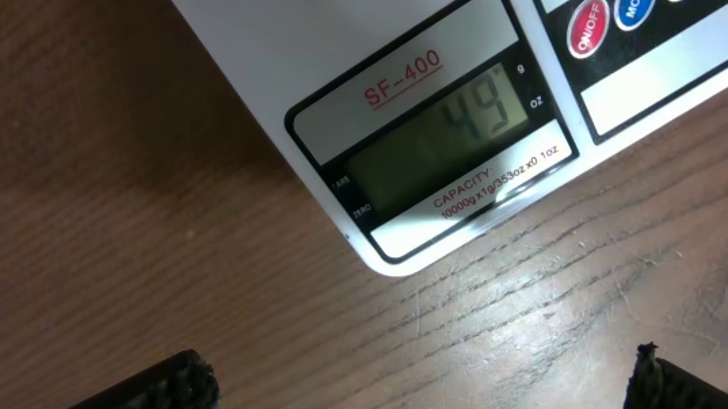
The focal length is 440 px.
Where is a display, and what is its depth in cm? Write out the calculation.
Position in the image: (401, 167)
Endpoints: (364, 191), (516, 94)
Apparent size = √((516 − 364)² + (191 − 94)²) = 180 px
Physical size ≈ 5.2 cm
Distance from the camera = focal length × physical size / apparent size = 440 × 5.2 / 180 = 12.7 cm
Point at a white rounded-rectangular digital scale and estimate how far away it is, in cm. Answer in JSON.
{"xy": [441, 96], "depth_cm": 12.2}
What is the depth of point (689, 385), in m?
0.079
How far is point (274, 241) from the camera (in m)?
0.152
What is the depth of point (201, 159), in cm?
14.3
